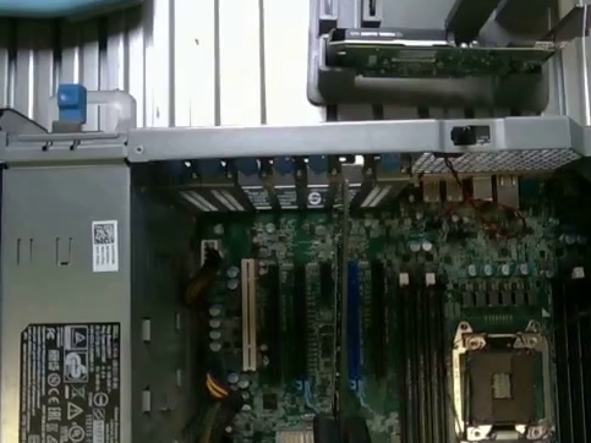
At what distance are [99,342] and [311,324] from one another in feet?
0.602

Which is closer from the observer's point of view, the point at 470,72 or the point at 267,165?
the point at 267,165

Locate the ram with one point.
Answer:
(339, 293)

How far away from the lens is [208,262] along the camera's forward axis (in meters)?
0.326

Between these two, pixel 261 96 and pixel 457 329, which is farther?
pixel 261 96

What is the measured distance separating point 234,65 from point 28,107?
0.184 meters

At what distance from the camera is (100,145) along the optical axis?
246 mm

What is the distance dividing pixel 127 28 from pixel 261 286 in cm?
25.9

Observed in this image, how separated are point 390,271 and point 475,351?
92mm

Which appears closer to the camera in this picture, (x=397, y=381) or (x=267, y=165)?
(x=267, y=165)

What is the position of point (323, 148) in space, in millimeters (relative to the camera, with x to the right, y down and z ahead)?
(14, -36, 243)

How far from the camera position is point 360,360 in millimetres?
375

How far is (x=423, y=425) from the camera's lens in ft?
1.202

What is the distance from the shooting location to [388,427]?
0.369 meters

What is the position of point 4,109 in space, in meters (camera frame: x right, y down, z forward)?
(-0.153, -0.059, 0.256)

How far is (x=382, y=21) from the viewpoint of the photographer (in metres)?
0.423

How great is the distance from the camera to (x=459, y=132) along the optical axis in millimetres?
243

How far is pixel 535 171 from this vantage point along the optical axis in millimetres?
363
